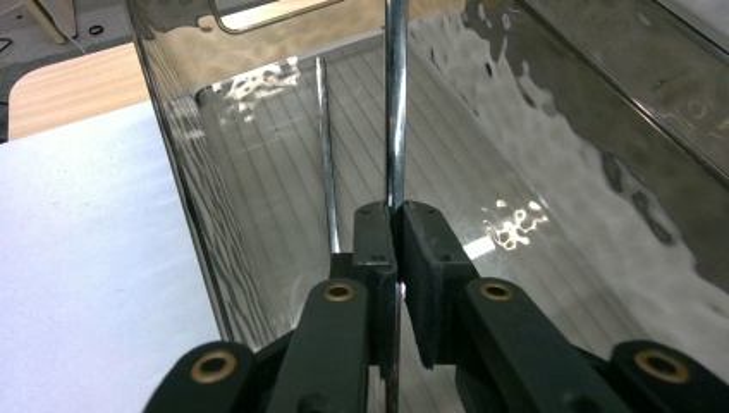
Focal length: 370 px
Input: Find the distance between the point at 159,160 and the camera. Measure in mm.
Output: Maybe 215 millimeters.
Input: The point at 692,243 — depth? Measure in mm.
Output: Roughly 130 millimeters.
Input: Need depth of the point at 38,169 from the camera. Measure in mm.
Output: It's roughly 214 millimeters from the lens.
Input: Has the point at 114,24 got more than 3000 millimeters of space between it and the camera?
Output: No.
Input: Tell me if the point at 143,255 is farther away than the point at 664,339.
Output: Yes.
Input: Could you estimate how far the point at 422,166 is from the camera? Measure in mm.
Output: That's 207 millimeters.
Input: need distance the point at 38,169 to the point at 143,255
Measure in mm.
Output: Looks like 95 millimeters.
